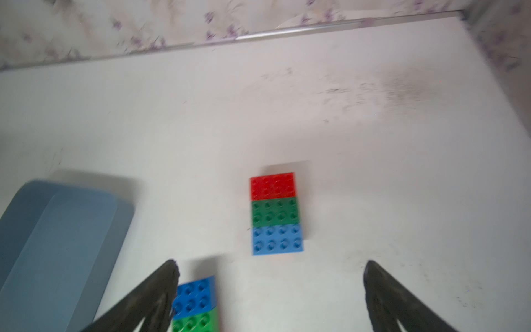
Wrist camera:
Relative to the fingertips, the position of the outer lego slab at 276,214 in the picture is higher.
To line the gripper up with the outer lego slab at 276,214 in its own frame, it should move 1.1 cm right and 7.5 cm down.
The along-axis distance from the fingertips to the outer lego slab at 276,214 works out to 12.7 cm.
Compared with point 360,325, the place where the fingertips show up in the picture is higher.
